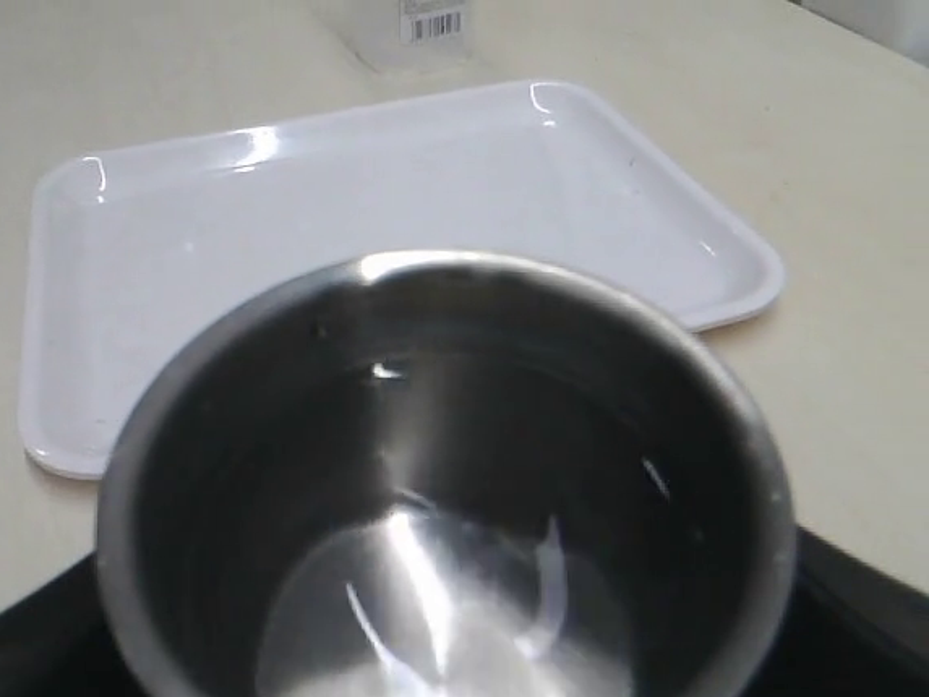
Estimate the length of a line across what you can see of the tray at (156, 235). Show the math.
Physical size ≈ 26.5 cm
Opposite edges: (24, 333), (681, 172)
Apparent size = √((681 − 24)² + (333 − 172)²) = 676 px
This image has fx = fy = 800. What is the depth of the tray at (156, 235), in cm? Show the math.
Distance from the camera = focal length × physical size ÷ apparent size = 800 × 26.5 ÷ 676 = 31.4 cm
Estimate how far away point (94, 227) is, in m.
0.337
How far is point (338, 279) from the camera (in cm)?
10.4
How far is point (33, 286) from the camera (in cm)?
29.3
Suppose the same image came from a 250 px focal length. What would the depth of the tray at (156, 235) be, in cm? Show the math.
Distance from the camera = focal length × physical size ÷ apparent size = 250 × 26.5 ÷ 676 = 9.8 cm
